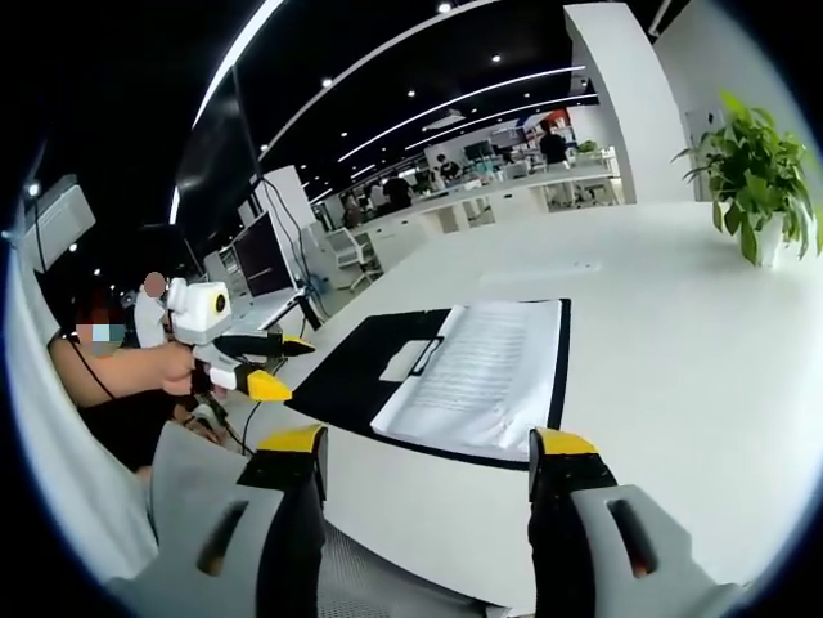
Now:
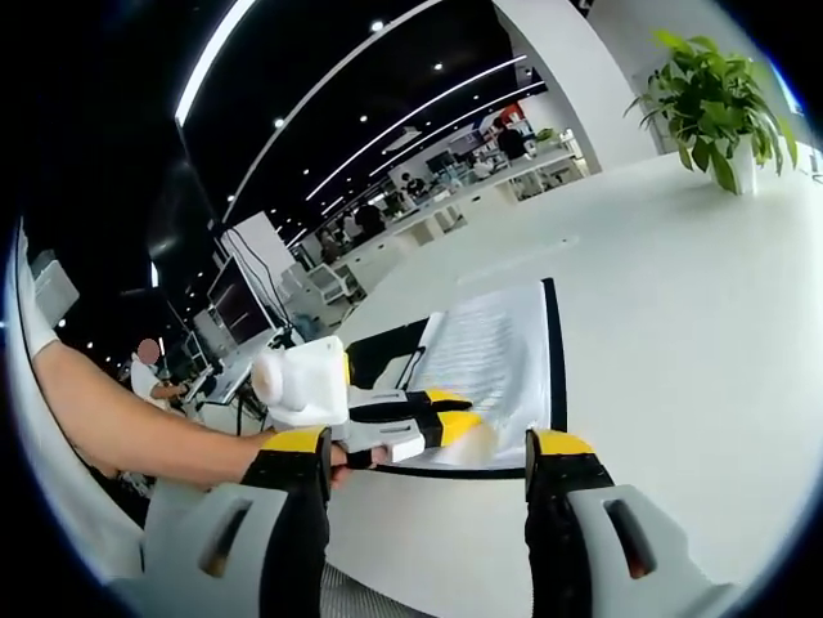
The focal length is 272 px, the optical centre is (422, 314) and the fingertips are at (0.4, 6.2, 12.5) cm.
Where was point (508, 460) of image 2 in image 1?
[512, 452]
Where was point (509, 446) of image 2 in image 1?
[513, 439]
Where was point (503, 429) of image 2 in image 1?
[508, 423]
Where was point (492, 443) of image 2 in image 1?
[497, 434]
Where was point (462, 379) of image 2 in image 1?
[474, 370]
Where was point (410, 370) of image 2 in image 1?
[428, 355]
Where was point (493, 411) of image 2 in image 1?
[499, 405]
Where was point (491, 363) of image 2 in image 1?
[503, 363]
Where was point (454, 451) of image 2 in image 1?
[463, 435]
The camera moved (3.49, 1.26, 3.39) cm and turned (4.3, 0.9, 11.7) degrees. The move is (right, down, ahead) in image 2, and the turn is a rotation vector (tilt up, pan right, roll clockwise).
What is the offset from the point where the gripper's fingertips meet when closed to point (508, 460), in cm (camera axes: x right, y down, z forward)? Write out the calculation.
Match in image 1: (512, 452)
Lens distortion: too large to triangulate
Depth ≈ 19.1 cm
Right of the camera ≈ 7.0 cm
Down from the camera ≈ 11.8 cm
Offset = (right, down, depth) - fingertips = (7.0, 11.8, 19.1) - (0.4, 6.2, 12.5) = (6.6, 5.6, 6.6) cm
Between the fingers? no
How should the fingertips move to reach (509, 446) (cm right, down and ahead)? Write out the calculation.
Match in image 1: (513, 439)
Lens distortion: too large to triangulate
Depth ≈ 19.9 cm
Right of the camera ≈ 7.2 cm
Down from the camera ≈ 10.9 cm
Offset = (right, down, depth) - fingertips = (7.2, 10.9, 19.9) - (0.4, 6.2, 12.5) = (6.8, 4.7, 7.4) cm
Between the fingers? no
